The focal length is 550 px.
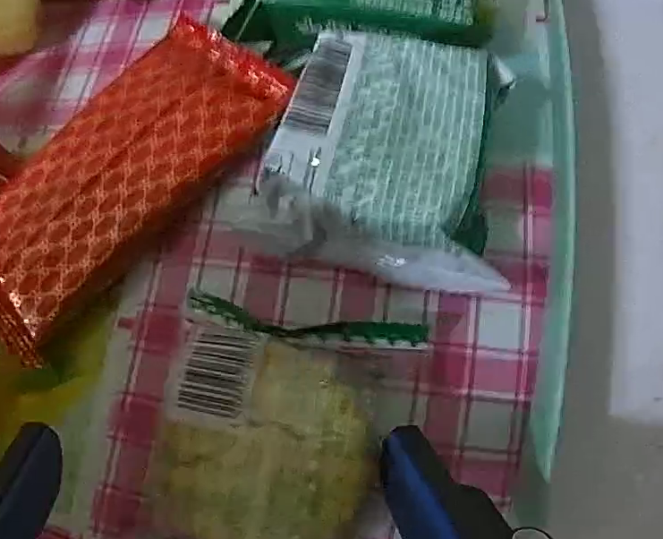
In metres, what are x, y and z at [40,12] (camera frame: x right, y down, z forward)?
(-0.108, -0.103, 0.176)

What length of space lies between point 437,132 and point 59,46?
15.3 centimetres

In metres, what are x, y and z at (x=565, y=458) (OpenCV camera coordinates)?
(0.062, 0.047, 0.127)

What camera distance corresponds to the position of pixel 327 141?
13.0 centimetres

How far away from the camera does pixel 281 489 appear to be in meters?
0.106

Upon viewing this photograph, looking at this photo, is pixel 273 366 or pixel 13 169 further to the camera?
pixel 13 169

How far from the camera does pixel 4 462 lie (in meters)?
0.086

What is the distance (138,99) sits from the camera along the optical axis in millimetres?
162

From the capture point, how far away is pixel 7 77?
184 millimetres

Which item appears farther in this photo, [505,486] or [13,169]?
[13,169]

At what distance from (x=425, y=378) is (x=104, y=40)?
165 mm

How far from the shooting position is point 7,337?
13.8 cm

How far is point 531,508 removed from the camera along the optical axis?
0.125m

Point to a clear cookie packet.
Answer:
[261,459]

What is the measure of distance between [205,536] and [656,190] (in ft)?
0.514

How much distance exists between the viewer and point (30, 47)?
0.182 m

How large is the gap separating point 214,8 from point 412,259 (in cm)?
12.4

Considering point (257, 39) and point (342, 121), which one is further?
point (257, 39)
